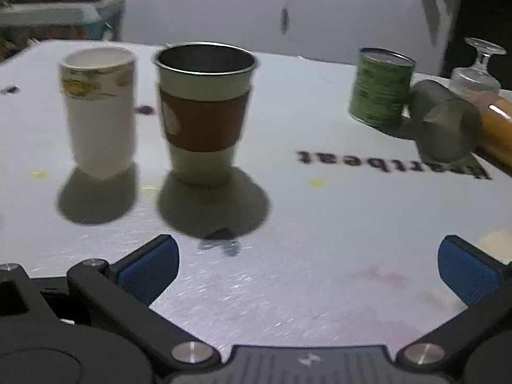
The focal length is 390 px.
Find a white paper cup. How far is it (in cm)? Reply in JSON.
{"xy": [97, 77], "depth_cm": 24.6}
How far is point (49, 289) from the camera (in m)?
0.079
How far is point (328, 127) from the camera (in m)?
0.449
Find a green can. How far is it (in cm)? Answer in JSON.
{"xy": [383, 72], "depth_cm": 44.1}
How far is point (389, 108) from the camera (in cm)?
45.9
